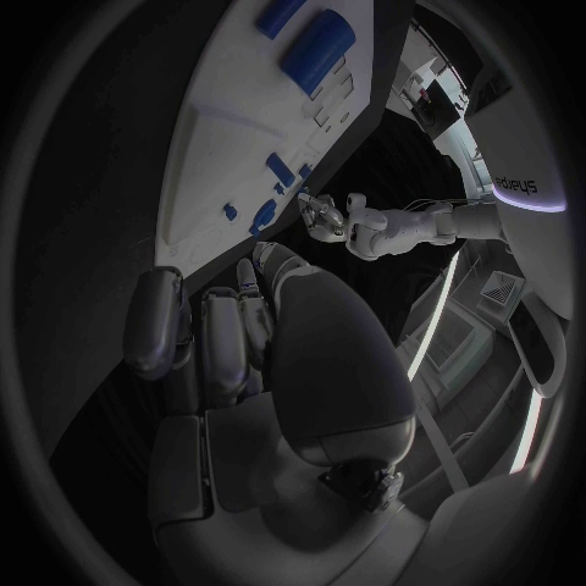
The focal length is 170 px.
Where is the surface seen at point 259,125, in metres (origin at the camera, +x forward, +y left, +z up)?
(0.128, 0.029, 0.132)

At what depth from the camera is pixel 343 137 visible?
1.173 feet

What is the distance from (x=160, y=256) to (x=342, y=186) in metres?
1.111

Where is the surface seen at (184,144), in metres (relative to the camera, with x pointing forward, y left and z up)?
(0.083, 0.072, 0.082)

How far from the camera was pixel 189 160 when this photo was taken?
0.091 meters

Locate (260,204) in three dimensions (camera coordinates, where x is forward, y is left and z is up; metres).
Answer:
(0.304, 0.056, 0.139)

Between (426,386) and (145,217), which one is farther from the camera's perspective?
(426,386)

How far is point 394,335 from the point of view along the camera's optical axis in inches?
45.16

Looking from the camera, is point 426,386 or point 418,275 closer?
point 418,275

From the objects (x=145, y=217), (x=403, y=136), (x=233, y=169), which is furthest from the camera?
(x=403, y=136)

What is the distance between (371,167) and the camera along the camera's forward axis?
3.247ft

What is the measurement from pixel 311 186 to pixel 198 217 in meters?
0.498

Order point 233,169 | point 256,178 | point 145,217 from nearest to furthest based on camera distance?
point 145,217, point 233,169, point 256,178

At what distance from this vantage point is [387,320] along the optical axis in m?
1.130

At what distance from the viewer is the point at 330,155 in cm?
41.1

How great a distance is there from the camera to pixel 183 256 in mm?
201

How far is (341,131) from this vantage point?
29.1 centimetres

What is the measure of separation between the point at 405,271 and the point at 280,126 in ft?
4.320

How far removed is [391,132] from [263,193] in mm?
1487

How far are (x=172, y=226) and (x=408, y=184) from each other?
155.6cm

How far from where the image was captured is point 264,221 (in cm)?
34.6

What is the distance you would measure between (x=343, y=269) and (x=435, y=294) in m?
2.159
